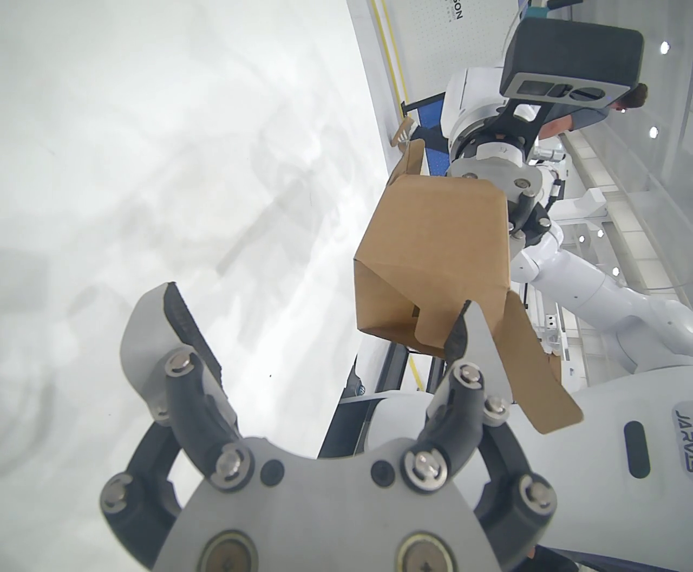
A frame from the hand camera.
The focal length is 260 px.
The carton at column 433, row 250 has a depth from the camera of 5.6 inches.
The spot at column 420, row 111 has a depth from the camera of 100.2 inches.
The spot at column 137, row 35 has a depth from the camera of 6.8 inches.
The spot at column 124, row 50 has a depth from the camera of 6.6 inches.
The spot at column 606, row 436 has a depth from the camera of 12.1 inches.
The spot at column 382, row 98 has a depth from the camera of 85.6 inches.
